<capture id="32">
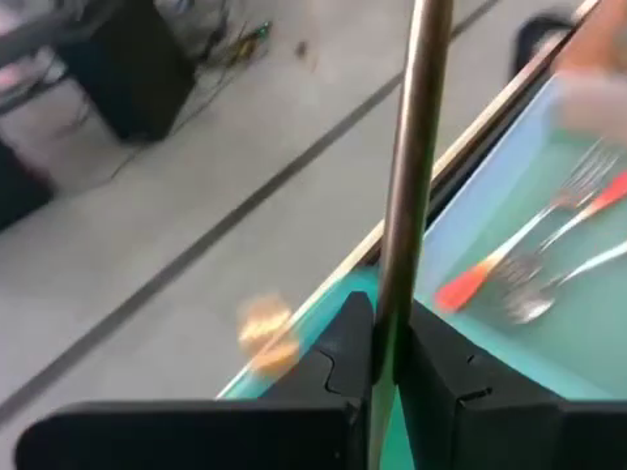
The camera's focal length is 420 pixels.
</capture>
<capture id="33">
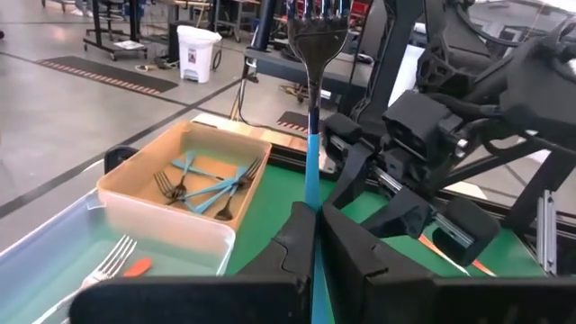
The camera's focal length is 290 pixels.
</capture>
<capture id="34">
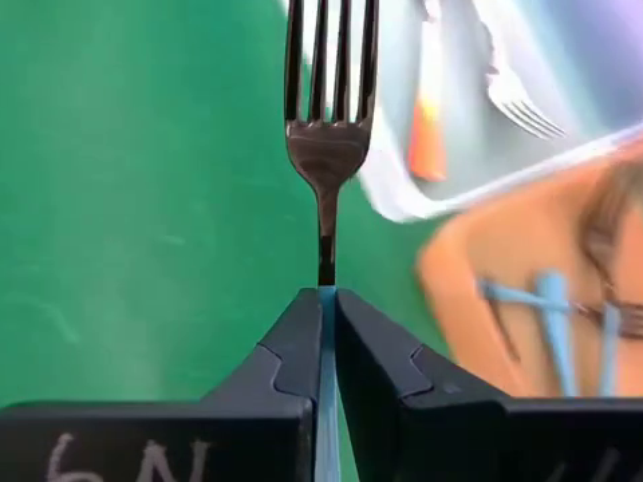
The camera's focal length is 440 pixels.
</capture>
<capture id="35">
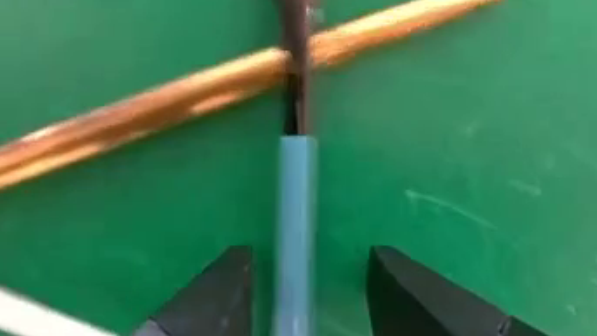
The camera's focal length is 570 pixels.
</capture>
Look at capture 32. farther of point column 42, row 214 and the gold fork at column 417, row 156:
point column 42, row 214
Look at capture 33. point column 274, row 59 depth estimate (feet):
3
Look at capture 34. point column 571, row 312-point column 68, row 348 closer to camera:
point column 68, row 348
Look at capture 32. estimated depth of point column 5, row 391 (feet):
5
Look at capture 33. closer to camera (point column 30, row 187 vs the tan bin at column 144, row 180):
tan bin at column 144, row 180
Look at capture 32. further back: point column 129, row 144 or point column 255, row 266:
point column 129, row 144
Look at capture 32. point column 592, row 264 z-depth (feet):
1
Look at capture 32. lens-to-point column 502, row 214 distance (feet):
1
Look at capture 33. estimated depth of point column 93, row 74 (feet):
10
